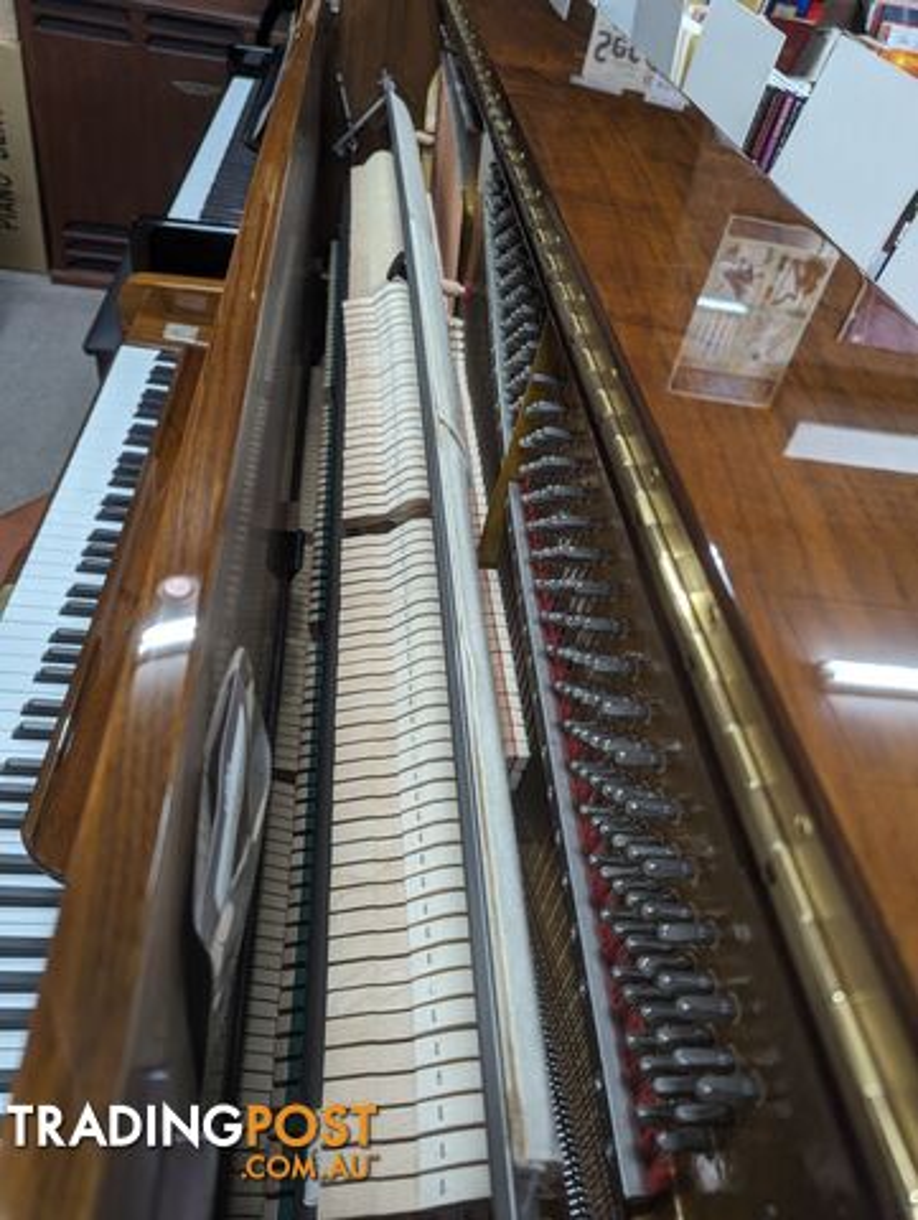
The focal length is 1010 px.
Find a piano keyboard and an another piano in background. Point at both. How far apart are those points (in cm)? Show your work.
Piano keyboard: pixel (222, 161), depth ≈ 242.9 cm
Another piano in background: pixel (199, 196), depth ≈ 227.9 cm
Gap across the image ≈ 14.8 cm
Depth gap = 242.9 - 227.9 = 15.0 cm
Total distance = sqrt(gap across the image^2 + depth gap^2) = sqrt(14.8^2 + 15.0^2) = 21.1 cm
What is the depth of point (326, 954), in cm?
105.8
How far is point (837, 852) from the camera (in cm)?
73.4
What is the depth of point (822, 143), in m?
2.465
